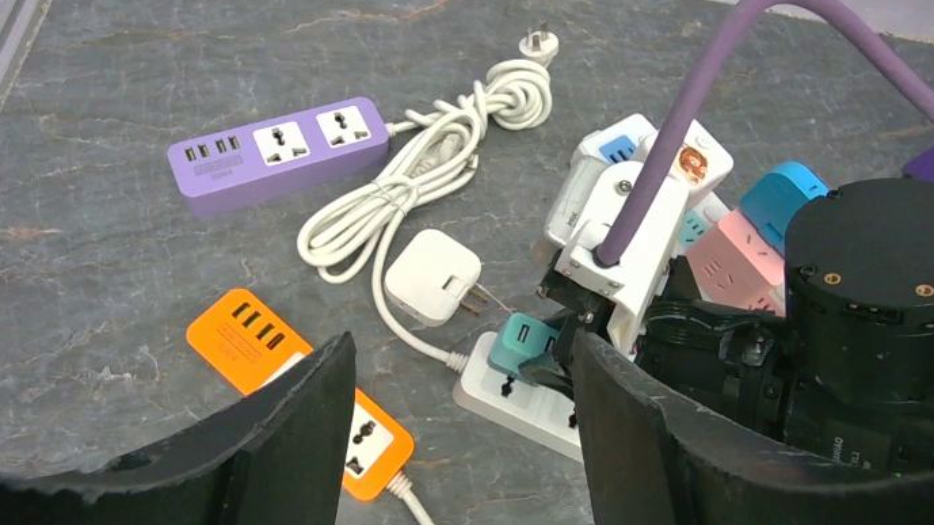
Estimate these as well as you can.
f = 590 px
After a horizontal flip (left swapped with right), which half of the image would the purple power strip at (x=246, y=164) be in, left or right?
=> right
Sweeping your gaze up the frame from its lower edge, which would you notice first, the orange power strip at (x=241, y=338) or the purple power strip at (x=246, y=164)?
=> the orange power strip
If the photo is trimmed a little at a time from the top, which of the purple power strip at (x=246, y=164) or the orange power strip at (x=241, y=338) gets cut off first?
=> the purple power strip
Is 'go right' good advice for getting the gripper to the purple power strip at (x=246, y=164), judging by the camera view?
=> no
